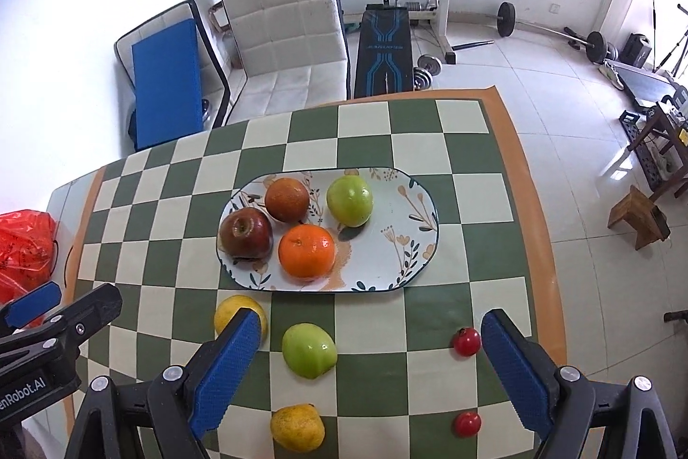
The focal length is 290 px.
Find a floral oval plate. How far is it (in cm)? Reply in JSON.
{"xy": [400, 240], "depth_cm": 34.2}
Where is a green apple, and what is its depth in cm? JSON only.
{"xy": [350, 201], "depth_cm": 31.7}
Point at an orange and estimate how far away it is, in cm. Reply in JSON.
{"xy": [307, 251], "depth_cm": 29.5}
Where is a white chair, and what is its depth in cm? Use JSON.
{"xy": [286, 35], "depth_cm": 82.5}
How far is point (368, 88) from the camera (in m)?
1.282
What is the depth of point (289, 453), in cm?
25.9
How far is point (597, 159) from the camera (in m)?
1.209
